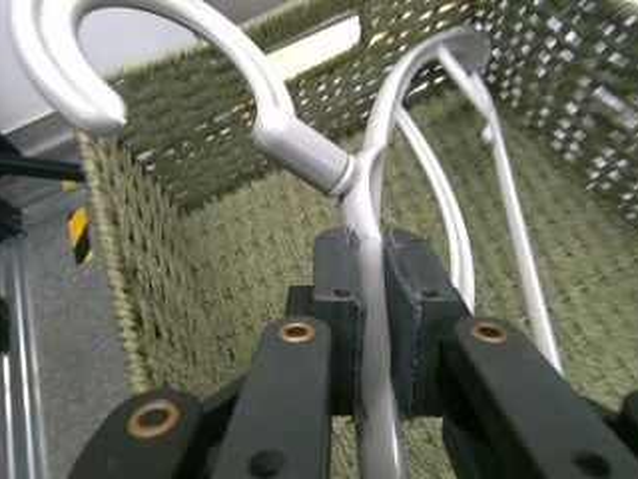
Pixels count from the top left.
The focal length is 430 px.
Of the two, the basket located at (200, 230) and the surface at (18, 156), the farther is the surface at (18, 156).
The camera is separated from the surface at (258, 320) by 11 inches.
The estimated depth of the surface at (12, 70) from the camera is 44 inches.
